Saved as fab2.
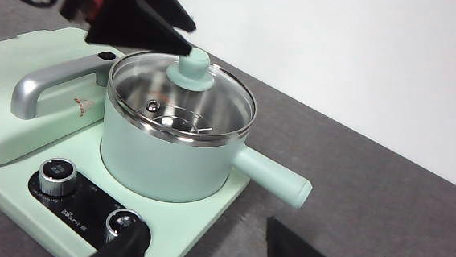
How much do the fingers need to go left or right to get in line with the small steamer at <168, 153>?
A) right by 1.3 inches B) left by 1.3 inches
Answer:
B
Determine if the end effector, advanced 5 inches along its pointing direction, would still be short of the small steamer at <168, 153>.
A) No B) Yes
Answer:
B
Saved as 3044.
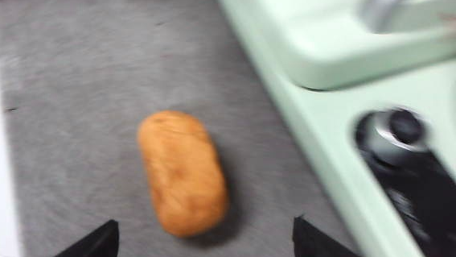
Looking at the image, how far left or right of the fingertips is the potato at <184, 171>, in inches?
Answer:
Left by 0.6 inches.
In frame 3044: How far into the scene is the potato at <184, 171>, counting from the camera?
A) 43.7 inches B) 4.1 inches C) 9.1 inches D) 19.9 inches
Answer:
C
